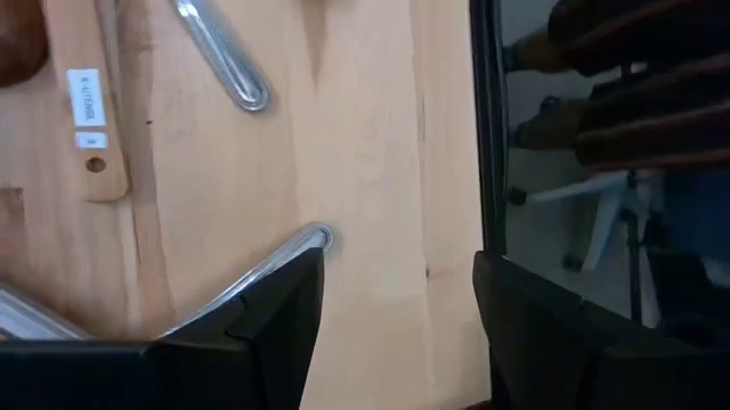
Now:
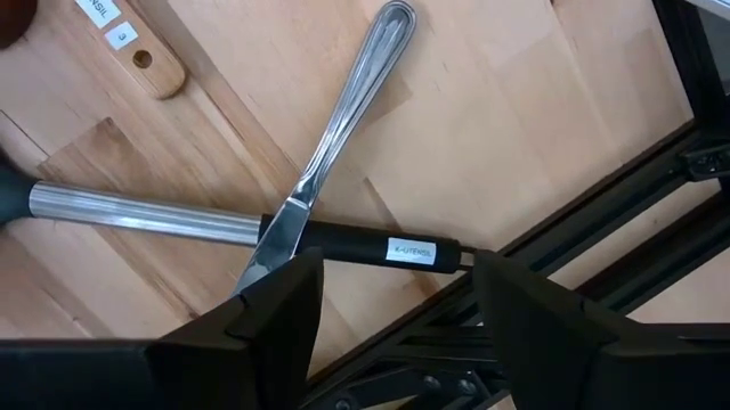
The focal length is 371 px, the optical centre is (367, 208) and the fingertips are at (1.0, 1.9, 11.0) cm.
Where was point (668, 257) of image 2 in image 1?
out of view
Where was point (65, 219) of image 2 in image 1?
out of view
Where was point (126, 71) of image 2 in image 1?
[73, 165]
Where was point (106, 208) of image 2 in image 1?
out of view
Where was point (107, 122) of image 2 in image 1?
[16, 191]
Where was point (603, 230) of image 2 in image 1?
out of view
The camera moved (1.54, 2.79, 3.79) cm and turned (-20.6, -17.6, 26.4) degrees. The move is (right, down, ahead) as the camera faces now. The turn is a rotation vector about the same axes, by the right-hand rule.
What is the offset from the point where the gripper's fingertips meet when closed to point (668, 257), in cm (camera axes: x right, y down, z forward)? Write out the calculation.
Same point in image 1: out of view, so can't triangulate
Depth ≈ 21.3 cm
Right of the camera ≈ 17.6 cm
Down from the camera ≈ 2.9 cm
Offset = (right, down, depth) - fingertips = (17.6, 2.9, 21.3) - (1.0, 1.9, 11.0) = (16.6, 1.0, 10.3) cm
Would the fingertips close on that exact spot? no
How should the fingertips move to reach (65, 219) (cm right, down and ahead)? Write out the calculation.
Same point in image 1: out of view, so can't triangulate
Depth ≈ 17.4 cm
Right of the camera ≈ -14.4 cm
Down from the camera ≈ 0.5 cm
Offset = (right, down, depth) - fingertips = (-14.4, 0.5, 17.4) - (1.0, 1.9, 11.0) = (-15.4, -1.4, 6.4) cm
Would the fingertips close on that exact spot? no
